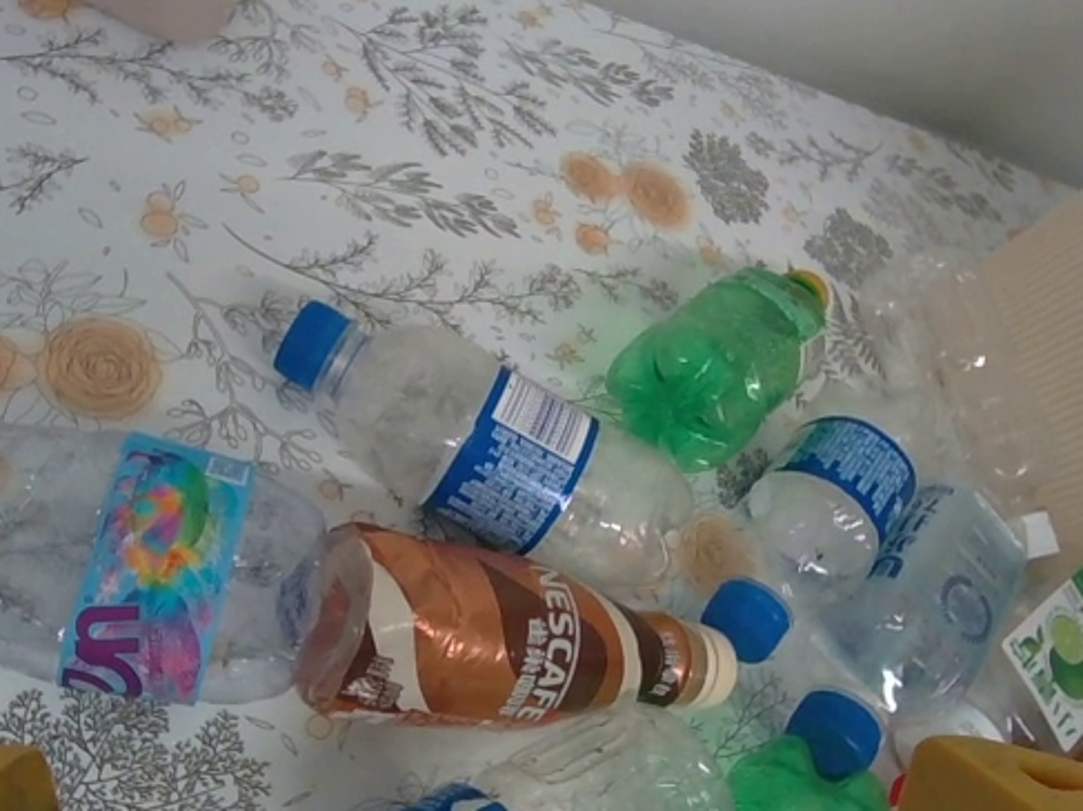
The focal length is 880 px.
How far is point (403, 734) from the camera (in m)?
0.30
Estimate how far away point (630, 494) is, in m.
0.31
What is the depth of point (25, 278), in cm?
30.3
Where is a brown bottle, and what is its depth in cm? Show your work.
Location: (503, 638)
Opposite edges: (504, 724), (539, 566)
Apparent span = sqrt((539 - 504)**2 + (724 - 566)**2) = 162 px
Real span ~ 5.0 cm
Depth = focal length * real span / apparent span = 880 * 5.0 / 162 = 27.2 cm
